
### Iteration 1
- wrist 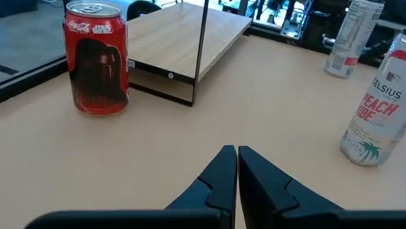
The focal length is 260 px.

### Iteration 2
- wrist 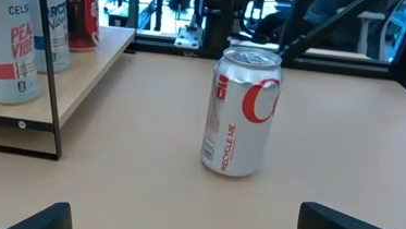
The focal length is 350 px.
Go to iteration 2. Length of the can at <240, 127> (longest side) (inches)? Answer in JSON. {"estimate_in": 5.4}
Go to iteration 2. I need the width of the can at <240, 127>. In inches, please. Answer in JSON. {"estimate_in": 2.6}
